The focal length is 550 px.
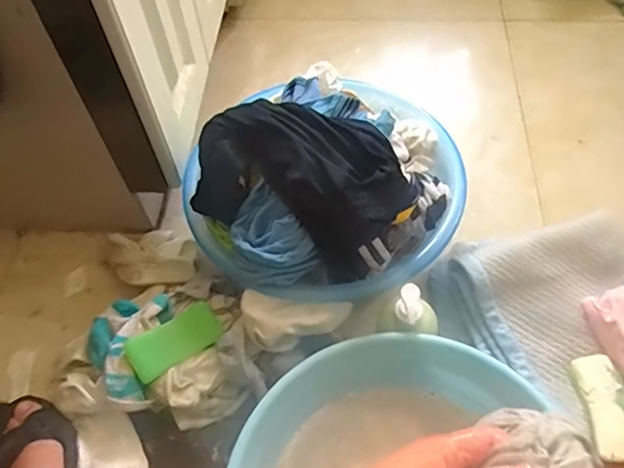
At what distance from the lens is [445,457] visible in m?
0.295

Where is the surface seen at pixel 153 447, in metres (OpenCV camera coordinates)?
(-0.192, 0.259, 0.667)

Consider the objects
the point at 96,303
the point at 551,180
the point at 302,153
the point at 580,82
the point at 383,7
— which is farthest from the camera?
the point at 383,7

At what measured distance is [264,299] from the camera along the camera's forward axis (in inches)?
25.59

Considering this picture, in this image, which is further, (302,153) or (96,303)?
(96,303)

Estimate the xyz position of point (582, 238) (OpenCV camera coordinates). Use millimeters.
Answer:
(359, 6, 728)

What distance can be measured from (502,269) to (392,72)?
1.612ft

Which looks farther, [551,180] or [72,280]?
[551,180]

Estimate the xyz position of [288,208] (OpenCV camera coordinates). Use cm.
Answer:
(-2.7, -3.0, 62.8)

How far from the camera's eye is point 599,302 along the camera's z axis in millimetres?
677

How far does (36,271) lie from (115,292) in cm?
13.6

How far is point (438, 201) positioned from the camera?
69.9cm

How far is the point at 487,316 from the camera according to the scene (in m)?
0.699

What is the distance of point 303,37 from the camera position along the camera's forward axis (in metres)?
1.095

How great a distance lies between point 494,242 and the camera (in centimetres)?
74.6

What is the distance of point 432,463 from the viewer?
29.0 centimetres

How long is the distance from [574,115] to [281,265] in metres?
0.640

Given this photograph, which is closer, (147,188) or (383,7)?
(147,188)

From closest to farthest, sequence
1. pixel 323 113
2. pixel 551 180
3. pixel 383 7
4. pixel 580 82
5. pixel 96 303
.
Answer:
1. pixel 323 113
2. pixel 96 303
3. pixel 551 180
4. pixel 580 82
5. pixel 383 7

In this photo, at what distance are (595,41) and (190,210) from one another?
85.1 centimetres

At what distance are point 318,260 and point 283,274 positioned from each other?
43mm

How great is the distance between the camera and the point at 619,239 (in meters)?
0.729

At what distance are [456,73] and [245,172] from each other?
0.563 m
